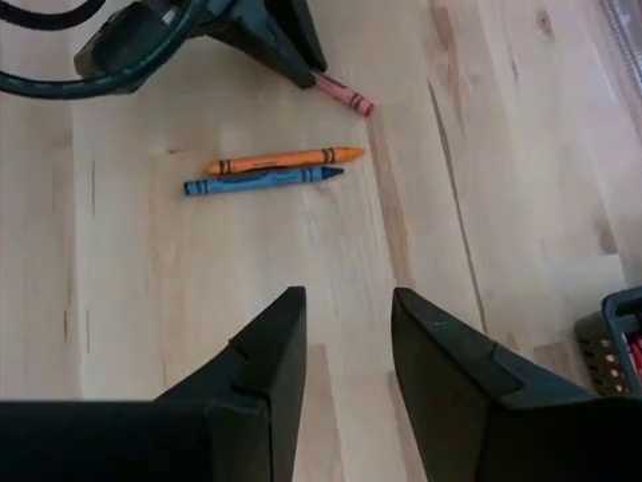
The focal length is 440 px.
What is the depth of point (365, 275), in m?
0.25
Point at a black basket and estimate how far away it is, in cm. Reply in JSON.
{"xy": [603, 330], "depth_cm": 20.1}
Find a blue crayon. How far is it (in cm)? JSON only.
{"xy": [312, 174], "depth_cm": 25.3}
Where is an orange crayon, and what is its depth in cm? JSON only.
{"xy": [336, 154], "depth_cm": 25.5}
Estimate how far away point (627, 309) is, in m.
0.22
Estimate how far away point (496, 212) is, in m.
0.25
